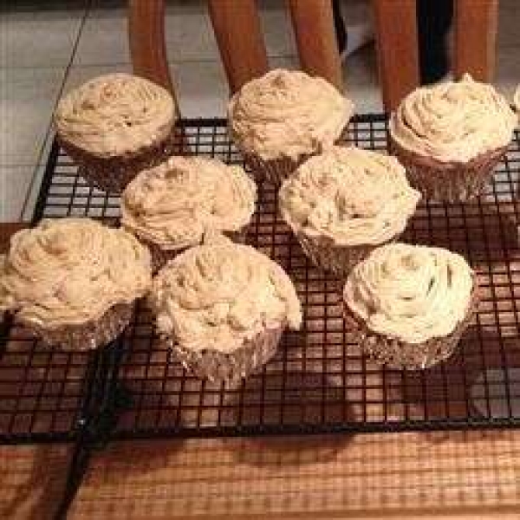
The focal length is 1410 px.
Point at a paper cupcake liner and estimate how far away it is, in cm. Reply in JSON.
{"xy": [410, 351], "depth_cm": 71.0}
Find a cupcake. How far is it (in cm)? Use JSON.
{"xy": [223, 308], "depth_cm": 71.1}
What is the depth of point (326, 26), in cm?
92.4
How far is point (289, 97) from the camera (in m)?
0.835
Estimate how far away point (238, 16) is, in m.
0.933
